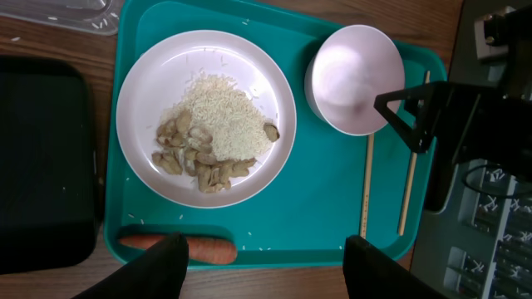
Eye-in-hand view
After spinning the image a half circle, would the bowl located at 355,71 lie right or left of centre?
Left
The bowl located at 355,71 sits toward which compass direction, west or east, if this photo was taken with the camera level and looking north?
East
